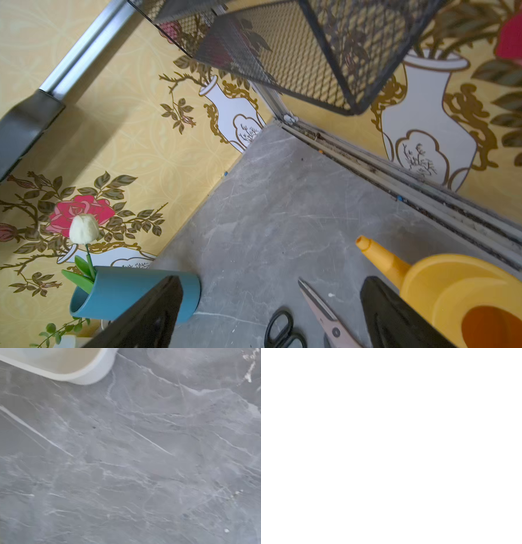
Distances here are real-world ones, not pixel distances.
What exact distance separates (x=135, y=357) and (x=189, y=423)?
0.102 meters

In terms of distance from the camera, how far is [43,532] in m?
0.309

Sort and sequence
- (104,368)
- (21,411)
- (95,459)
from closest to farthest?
(104,368) < (95,459) < (21,411)

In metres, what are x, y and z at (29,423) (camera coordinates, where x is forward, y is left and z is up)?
(0.318, 0.133, 0.029)

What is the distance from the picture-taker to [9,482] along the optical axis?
32.1 centimetres

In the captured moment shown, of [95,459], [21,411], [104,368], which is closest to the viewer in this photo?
[104,368]

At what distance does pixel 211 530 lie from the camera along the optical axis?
0.891 ft

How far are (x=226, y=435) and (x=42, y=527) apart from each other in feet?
0.820

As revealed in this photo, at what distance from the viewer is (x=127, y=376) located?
0.295 m

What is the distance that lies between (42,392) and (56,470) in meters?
0.099

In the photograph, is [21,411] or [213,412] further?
[21,411]

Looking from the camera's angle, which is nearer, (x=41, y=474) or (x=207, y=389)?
(x=207, y=389)

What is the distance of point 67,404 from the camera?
308 mm

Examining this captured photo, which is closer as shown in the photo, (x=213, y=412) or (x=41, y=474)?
(x=213, y=412)

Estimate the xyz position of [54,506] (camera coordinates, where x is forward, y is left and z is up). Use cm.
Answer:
(30.7, 9.5, -7.0)

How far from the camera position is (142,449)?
28.8 centimetres

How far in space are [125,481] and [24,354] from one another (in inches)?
8.27

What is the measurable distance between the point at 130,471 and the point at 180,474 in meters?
0.059

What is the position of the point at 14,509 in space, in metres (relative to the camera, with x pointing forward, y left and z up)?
(0.318, 0.149, -0.075)

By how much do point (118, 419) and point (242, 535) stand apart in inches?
7.54

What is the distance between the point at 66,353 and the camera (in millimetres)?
310

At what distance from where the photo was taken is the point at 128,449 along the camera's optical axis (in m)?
0.291

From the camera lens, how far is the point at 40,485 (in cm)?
31.2
